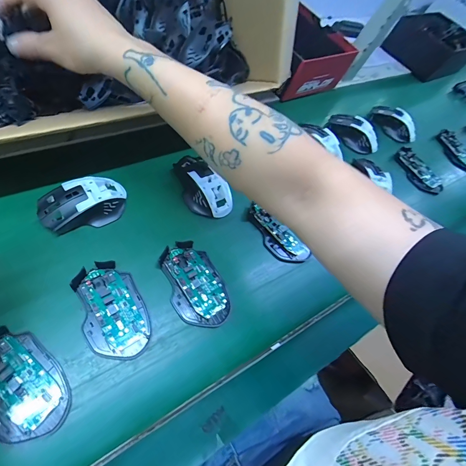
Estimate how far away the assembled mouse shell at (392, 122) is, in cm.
64.3
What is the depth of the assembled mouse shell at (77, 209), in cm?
38.9
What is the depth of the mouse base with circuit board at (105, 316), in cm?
33.6
